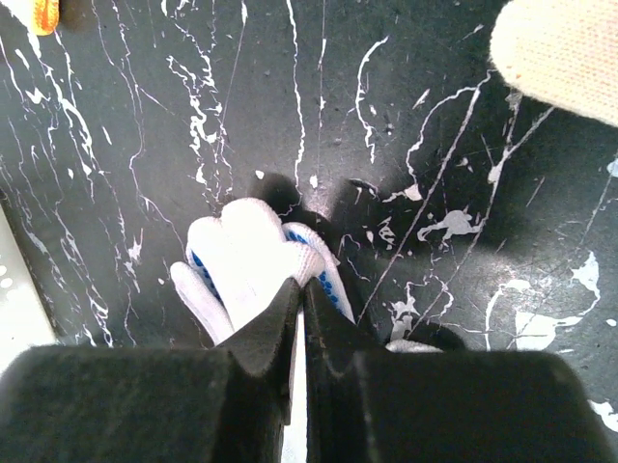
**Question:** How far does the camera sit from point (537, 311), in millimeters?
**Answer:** 130 millimeters.

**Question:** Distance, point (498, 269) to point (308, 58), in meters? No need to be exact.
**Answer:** 0.10 meters.

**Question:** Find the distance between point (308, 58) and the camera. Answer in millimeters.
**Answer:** 130 millimeters.

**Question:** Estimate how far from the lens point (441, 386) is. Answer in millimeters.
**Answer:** 31 millimeters.

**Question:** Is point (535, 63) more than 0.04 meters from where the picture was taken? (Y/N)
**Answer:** Y.

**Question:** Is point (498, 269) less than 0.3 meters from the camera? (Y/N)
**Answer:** Y.

